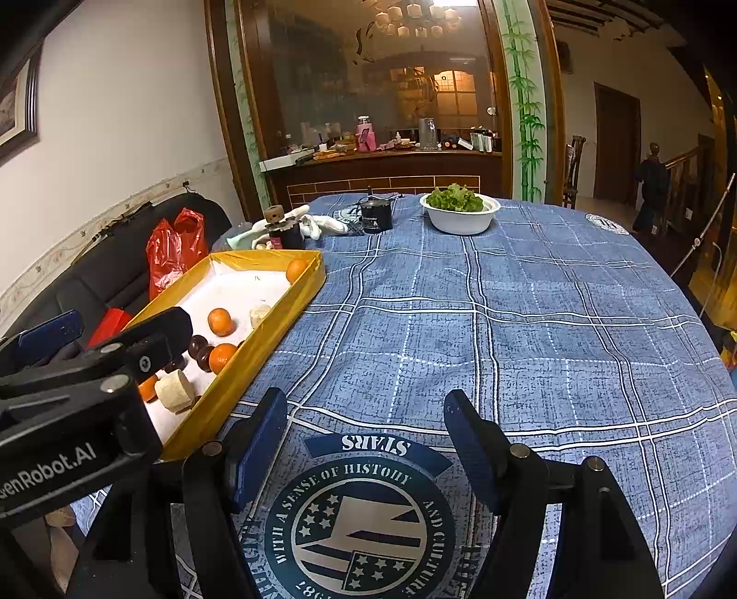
point (603, 297)/the round printed emblem at (359, 520) farther from lens: point (603, 297)
point (265, 132)/point (577, 165) farther from lens: point (577, 165)
point (444, 96)/point (493, 297) farther from lens: point (444, 96)
point (309, 105)/point (218, 152) farther from lens: point (218, 152)
